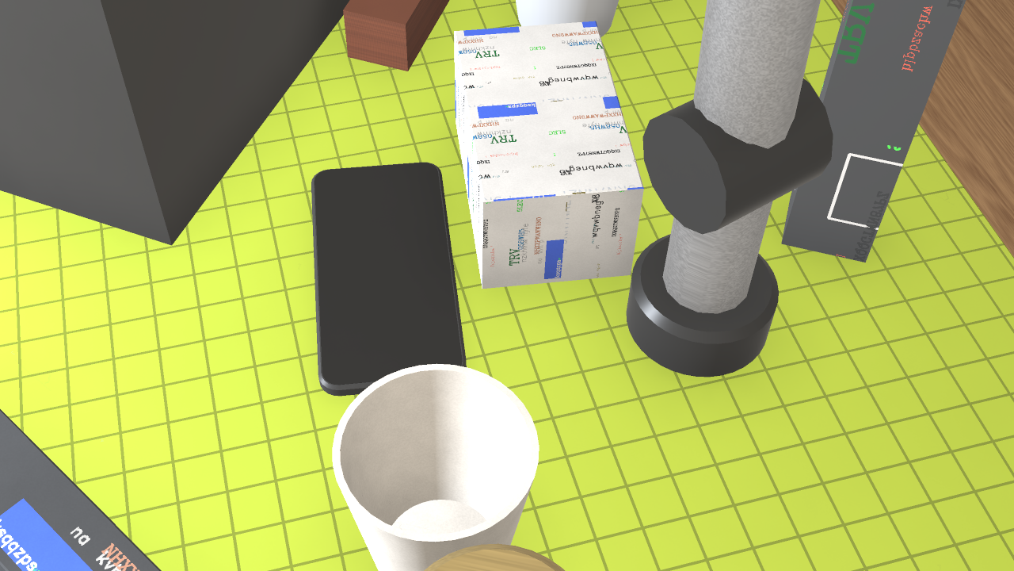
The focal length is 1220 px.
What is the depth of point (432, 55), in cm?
74.8
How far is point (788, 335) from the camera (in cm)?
61.7
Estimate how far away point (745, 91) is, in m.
0.476
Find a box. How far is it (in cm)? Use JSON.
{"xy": [545, 155], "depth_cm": 60.0}
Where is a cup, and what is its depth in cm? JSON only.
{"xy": [434, 463], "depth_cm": 53.1}
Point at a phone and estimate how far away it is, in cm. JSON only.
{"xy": [383, 274], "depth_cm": 62.6}
